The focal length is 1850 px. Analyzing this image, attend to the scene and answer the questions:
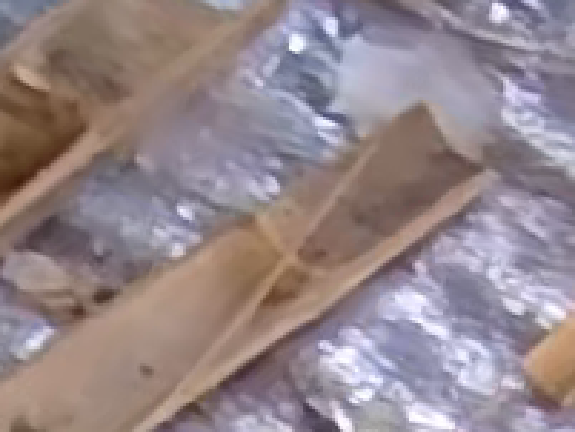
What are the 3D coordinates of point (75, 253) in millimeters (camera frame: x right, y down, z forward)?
(-114, 20, 992)

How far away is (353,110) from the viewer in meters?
1.08

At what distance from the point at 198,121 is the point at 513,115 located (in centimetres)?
18.4

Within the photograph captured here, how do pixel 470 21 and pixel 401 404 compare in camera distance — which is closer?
pixel 401 404

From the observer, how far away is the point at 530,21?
113.7 centimetres

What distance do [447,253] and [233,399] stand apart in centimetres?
15.5

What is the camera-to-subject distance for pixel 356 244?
1.00m

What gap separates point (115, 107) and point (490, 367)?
0.25 metres

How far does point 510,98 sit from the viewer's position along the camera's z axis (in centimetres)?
109.0

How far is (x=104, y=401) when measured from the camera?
0.91 metres

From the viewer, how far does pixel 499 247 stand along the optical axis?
1013 mm

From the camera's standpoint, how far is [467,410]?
3.100 feet

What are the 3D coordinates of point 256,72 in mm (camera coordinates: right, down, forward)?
(-18, -82, 1074)

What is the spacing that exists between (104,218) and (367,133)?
0.537 ft

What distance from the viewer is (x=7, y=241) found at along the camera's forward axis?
961 mm

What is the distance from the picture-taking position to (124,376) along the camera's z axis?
91.6 cm

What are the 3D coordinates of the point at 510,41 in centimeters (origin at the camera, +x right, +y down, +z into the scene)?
(13.3, -10.4, 112.6)

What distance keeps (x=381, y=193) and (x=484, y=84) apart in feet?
0.37

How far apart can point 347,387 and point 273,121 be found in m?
0.19
